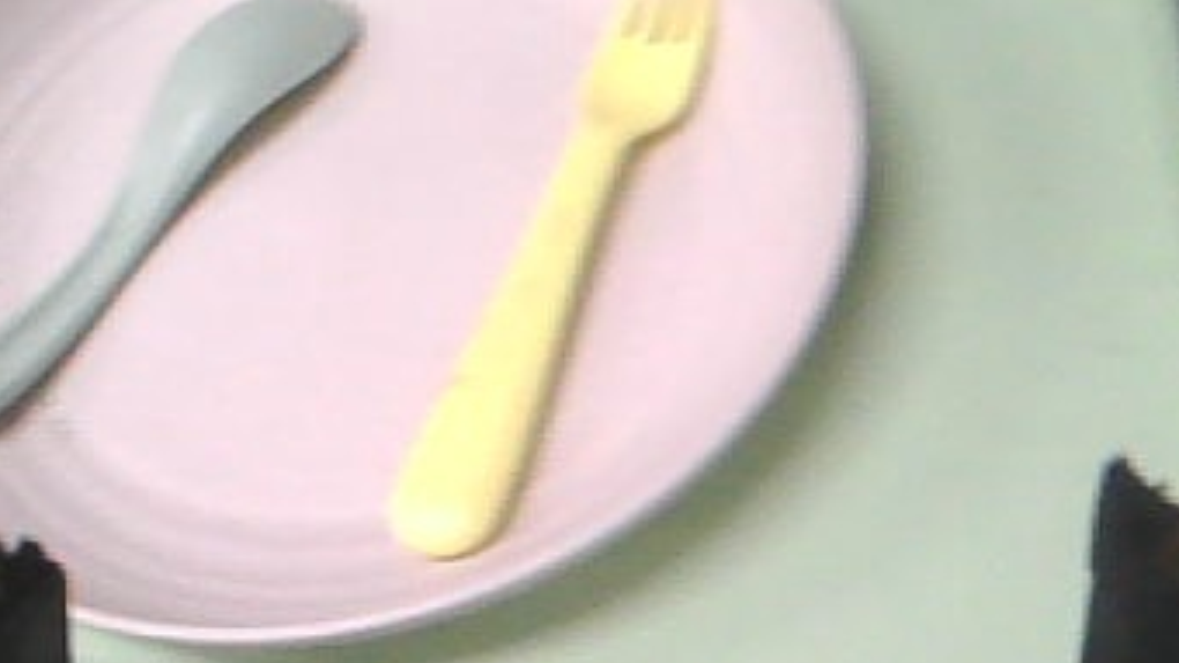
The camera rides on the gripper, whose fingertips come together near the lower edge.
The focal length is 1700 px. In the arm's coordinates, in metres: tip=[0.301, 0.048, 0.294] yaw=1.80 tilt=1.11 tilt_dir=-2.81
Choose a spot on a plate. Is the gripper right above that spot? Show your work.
Plate: pixel (202, 463)
Where the gripper would land: below the image
Offset right in the image ≈ -0.109 m
Offset up in the image ≈ 0.139 m
Image right, in the arm's axes = (cos(yaw), sin(yaw)) = (cos(1.80), sin(1.80)) = (-0.227, 0.974)
Image up, in the arm's axes = (-sin(yaw), cos(yaw)) = (-0.974, -0.227)
Move = offset right × image right + offset up × image up = -0.109 × (-0.227, 0.974) + 0.139 × (-0.974, -0.227) = (-0.111, -0.138) m
Target = tip + move = (0.301, 0.048) + (-0.111, -0.138) = (0.190, -0.090) m
Distance to move = √((-0.111)² + (-0.138)²) = 0.177 m
Lined up (within 0.02 m)? 0.177 ≥ 0.02, so no
